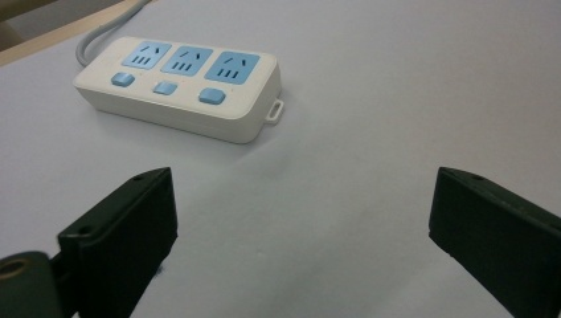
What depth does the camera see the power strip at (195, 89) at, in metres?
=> around 0.210 metres
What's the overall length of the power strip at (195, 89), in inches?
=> around 6.8 inches
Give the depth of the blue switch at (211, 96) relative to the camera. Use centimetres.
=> around 20.1 centimetres
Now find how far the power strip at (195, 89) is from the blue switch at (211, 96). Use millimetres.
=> around 19 millimetres
